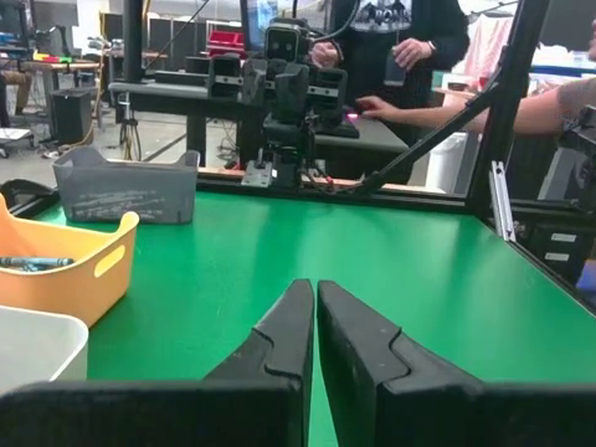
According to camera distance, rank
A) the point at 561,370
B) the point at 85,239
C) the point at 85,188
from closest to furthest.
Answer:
the point at 561,370 < the point at 85,239 < the point at 85,188

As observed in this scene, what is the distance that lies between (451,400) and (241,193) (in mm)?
714

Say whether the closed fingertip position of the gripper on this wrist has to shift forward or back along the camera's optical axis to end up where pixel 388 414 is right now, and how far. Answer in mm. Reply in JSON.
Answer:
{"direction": "back", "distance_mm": 53}

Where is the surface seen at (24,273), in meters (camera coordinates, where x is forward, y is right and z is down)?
(0.275, -0.195, 0.036)

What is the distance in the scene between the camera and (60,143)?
3846 mm

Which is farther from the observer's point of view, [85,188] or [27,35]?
[27,35]

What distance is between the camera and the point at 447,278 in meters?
0.508

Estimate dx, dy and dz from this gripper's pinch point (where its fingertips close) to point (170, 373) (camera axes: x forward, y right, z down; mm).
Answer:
(201, -105, 98)

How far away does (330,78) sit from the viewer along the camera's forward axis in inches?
21.71

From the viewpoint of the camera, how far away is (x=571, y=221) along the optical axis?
775mm

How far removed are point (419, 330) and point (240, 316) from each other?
0.175 meters

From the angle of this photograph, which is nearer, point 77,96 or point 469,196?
point 469,196

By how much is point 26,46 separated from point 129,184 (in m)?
4.242

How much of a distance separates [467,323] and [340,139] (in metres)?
0.700

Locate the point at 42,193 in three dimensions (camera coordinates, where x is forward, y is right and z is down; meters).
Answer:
(0.589, -0.387, -0.046)

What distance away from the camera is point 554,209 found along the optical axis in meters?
0.802

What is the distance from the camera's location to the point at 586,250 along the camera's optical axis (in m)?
0.790

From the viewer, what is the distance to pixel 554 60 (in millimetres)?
2344

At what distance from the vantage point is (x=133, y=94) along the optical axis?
105.0cm

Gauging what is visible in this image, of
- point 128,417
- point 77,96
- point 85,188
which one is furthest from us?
point 77,96

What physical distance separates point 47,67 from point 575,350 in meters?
4.843

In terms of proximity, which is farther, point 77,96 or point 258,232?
point 77,96

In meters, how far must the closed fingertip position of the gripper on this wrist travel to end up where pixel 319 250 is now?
0.441

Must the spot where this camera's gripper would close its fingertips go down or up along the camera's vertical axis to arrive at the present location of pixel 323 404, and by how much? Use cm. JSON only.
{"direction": "down", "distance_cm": 11.5}

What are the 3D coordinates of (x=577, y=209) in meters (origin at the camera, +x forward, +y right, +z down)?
(0.807, 0.547, -0.028)

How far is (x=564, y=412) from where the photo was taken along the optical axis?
0.036m

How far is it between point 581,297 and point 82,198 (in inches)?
25.76
